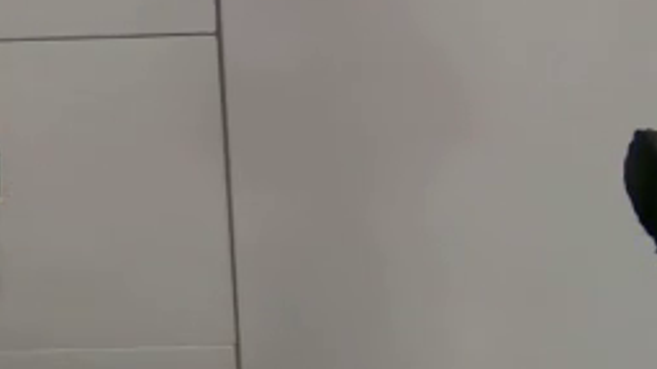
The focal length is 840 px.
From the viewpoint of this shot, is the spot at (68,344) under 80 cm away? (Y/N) Y
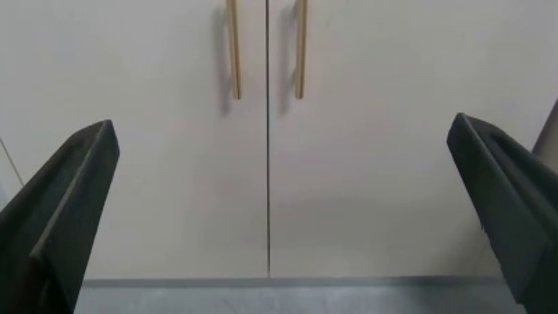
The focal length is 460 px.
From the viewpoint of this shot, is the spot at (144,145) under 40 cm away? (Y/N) N
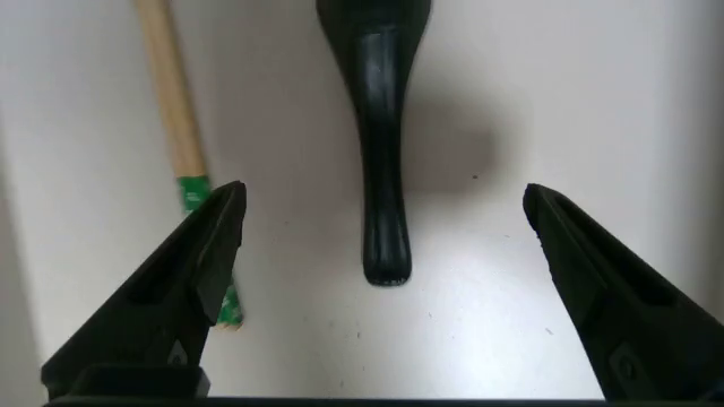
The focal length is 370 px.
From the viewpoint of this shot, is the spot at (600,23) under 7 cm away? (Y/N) N
